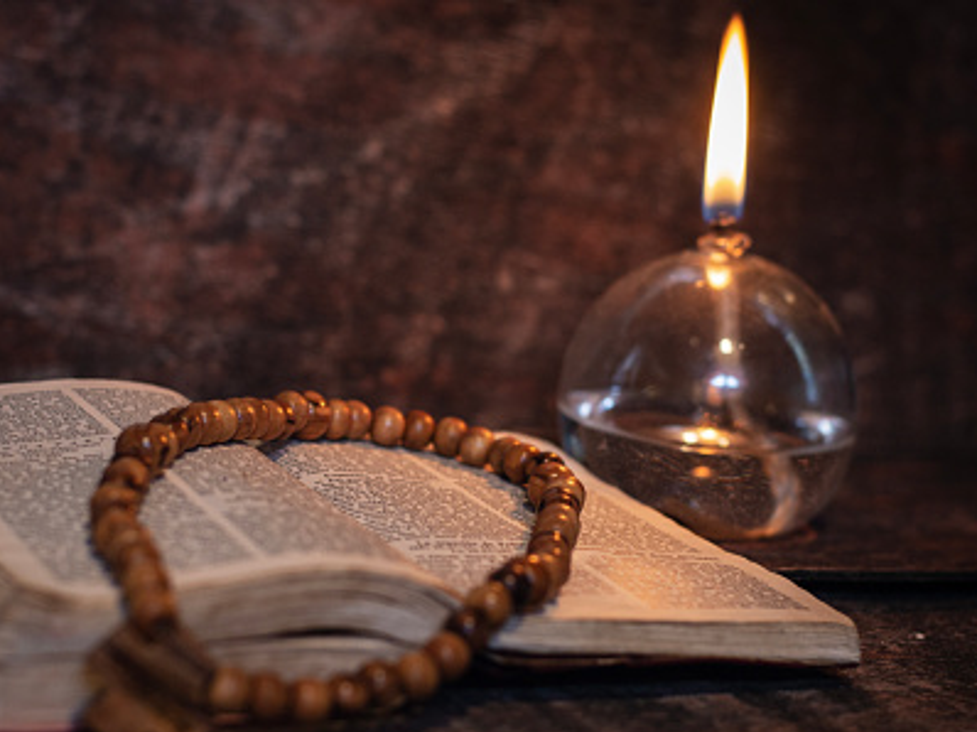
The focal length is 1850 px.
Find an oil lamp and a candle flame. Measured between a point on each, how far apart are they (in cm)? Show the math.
Oil lamp: at (713, 367), depth ≈ 45.5 cm
Candle flame: at (727, 131), depth ≈ 45.4 cm
Gap across the image ≈ 5.8 cm
Depth gap = 45.5 - 45.4 = 0.1 cm
Total distance = √(gap across the image² + depth gap²) = √(5.8² + 0.1²) = 5.8 cm
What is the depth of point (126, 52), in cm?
51.7
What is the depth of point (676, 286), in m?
0.46
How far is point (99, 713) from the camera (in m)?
0.32
